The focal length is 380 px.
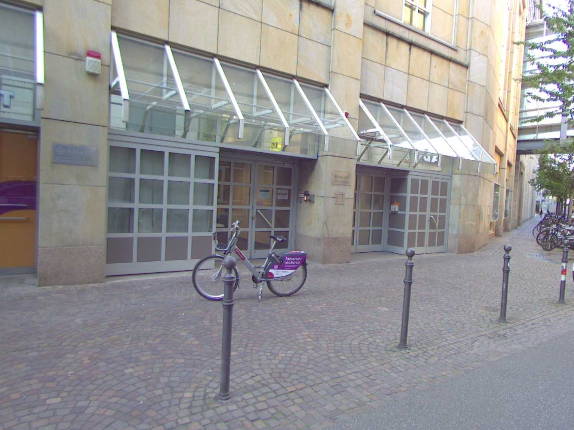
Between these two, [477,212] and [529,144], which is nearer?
[477,212]

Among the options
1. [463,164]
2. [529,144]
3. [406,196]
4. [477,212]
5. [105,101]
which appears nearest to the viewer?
[105,101]

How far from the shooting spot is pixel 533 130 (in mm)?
22754

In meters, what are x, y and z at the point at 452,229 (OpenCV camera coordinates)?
(5.12, 0.42, 11.59)

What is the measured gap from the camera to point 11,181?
6457 mm

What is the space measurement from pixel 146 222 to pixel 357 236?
276 inches

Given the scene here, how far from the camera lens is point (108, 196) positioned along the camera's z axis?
672 cm

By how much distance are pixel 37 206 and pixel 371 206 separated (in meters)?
8.37

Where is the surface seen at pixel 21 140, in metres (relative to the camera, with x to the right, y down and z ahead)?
(-4.28, -1.16, 6.44)

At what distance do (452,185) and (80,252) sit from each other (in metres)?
10.0

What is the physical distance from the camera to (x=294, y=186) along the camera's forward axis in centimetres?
946

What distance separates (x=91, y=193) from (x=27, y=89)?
177 cm

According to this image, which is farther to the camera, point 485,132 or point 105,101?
point 485,132

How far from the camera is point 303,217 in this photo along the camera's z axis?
9.16m

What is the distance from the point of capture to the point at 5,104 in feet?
18.7

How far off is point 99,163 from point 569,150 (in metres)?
21.3

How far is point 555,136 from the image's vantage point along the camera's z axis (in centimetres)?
2201

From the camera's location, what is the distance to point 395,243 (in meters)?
10.9

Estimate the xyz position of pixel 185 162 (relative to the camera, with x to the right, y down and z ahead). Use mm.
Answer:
(-1908, -951, 7359)

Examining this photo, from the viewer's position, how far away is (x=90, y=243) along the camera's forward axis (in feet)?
20.1

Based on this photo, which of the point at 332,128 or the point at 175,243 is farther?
the point at 332,128

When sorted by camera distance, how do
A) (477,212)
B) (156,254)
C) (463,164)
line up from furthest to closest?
1. (477,212)
2. (463,164)
3. (156,254)

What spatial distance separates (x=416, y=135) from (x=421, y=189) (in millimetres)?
1527
